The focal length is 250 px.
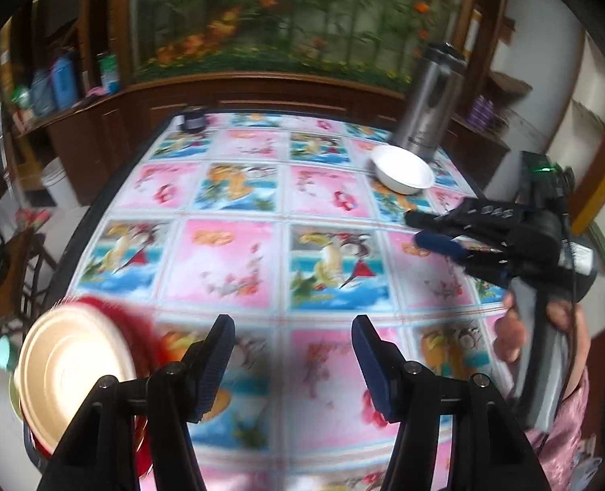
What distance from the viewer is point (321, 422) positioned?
0.594 ft

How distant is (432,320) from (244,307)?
0.222 meters

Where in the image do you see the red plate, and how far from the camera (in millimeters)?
(135,336), 202 millimeters

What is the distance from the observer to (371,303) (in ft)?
0.881

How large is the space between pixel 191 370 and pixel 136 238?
0.280 metres

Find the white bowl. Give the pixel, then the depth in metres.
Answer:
(402, 174), 0.455 metres

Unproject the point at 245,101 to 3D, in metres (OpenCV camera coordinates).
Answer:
(-0.280, -0.739, 1.088)

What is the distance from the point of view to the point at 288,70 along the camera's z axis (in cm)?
102.0

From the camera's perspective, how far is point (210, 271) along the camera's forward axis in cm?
26.6

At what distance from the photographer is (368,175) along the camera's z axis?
437 millimetres

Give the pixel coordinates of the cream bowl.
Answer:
[71,376]

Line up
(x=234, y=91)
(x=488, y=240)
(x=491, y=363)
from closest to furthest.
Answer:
(x=488, y=240) < (x=491, y=363) < (x=234, y=91)

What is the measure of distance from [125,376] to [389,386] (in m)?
0.170

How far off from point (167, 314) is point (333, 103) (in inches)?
49.56

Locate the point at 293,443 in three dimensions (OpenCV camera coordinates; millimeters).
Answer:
(-6, 172, 165)

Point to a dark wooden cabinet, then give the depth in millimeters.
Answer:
(255, 99), 1086 millimeters

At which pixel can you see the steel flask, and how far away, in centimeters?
(432, 99), 40.0 centimeters

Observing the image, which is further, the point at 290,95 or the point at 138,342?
the point at 290,95

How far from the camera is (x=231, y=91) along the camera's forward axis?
1034mm

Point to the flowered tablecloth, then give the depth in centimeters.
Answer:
(255, 264), 28.1 centimeters

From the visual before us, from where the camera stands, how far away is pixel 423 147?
50.2 centimetres

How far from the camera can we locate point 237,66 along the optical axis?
3.184 feet

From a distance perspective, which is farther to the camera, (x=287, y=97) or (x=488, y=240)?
(x=287, y=97)
